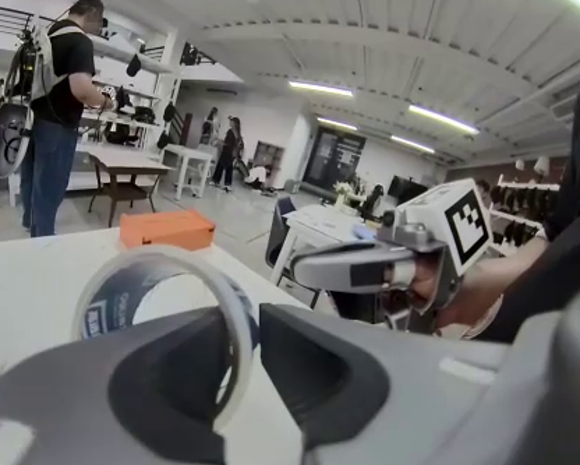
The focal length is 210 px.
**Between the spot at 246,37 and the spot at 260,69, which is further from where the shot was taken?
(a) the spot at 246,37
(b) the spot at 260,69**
b

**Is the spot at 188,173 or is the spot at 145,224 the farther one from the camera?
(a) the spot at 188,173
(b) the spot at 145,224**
a

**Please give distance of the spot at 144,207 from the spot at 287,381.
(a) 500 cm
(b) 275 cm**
b

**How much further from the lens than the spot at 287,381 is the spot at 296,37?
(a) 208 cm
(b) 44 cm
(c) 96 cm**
a

